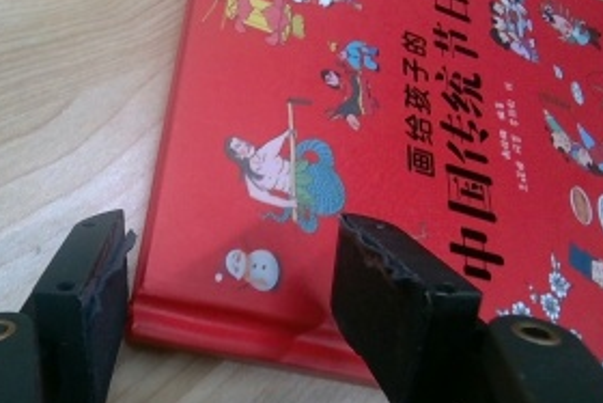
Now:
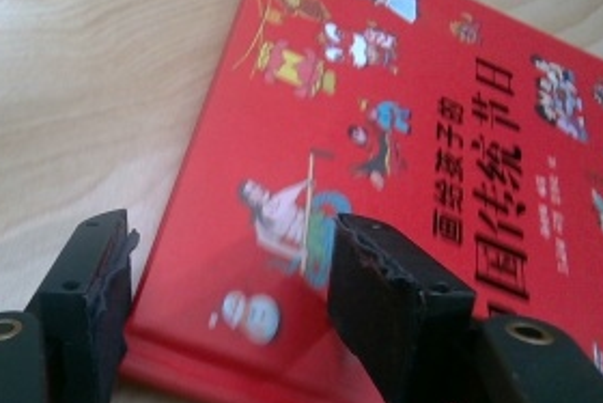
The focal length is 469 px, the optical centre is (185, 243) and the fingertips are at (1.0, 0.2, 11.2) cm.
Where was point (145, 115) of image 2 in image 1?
[105, 40]
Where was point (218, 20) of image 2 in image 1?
out of view
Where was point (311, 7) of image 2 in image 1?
out of view
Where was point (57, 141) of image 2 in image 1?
[17, 68]
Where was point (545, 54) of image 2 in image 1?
out of view
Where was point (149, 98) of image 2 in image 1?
[108, 22]
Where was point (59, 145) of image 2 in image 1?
[20, 72]
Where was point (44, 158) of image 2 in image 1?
[6, 85]
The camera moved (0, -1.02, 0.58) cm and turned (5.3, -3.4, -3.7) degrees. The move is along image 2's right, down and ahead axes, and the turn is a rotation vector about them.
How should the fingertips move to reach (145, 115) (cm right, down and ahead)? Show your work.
Match in image 1: (105, 40)
Lens distortion: small
Without the rotation = (105, 40) rotated by (-5.3, 3.4, 3.7) degrees = (147, 87)
Disparity in y = 87 - 115 = -28 px
Pixels from centre = 87 - 243 = -156 px
Depth = (focal length × move down - pixels from centre × move ahead) / disparity = (469 × (-1.02) - (-156) × 0.58) / (-28) = (-478.38 - (-90.48)) / (-28) = -387.9 / (-28) = 13.9 cm
Right of the camera = (x - centre x) × depth / focal length = (145 - 185) × 13.9 / 469 = -1.2 cm
Down from the camera = (y - centre y) × depth / focal length = (115 - 243) × 13.9 / 469 = -3.8 cm
From the fingertips = (right, down, depth) - fingertips = (-1.2, -3.8, 13.9) - (1.0, 0.2, 11.2) = (-2.2, -4.0, 2.7) cm
Would the fingertips close on that exact spot? no
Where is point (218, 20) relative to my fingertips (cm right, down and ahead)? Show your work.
Match in image 1: out of view, so can't triangulate
Depth by eye ≈ 15.6 cm
Right of the camera = (x - centre x) × depth / focal length = (218 - 185) × 15.6 / 469 = 1.1 cm
Down from the camera = (y - centre y) × depth / focal length = (20 - 243) × 15.6 / 469 = -7.4 cm
From the fingertips = (right, down, depth) - fingertips = (1.1, -7.4, 15.6) - (1.0, 0.2, 11.2) = (0.1, -7.6, 4.4) cm
Would the fingertips close on that exact spot? no
